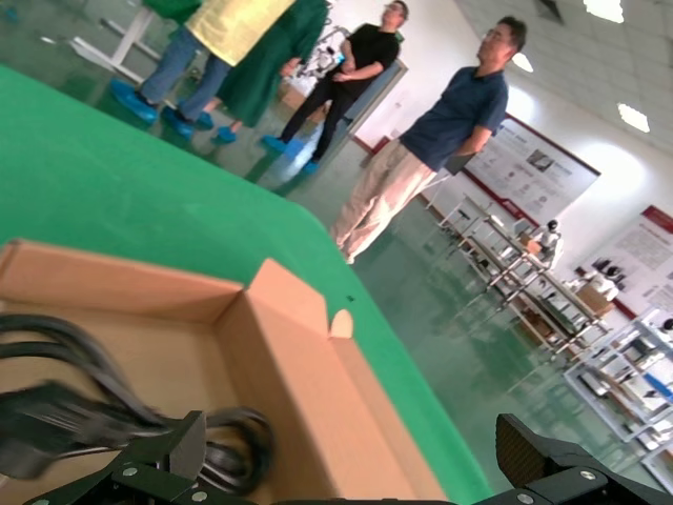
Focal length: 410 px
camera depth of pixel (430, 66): 219.2 in
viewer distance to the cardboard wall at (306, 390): 13.3 in
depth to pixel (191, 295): 13.8 in
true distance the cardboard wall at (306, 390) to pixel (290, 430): 1.6 in
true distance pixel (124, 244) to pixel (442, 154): 85.7 in
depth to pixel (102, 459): 9.5 in
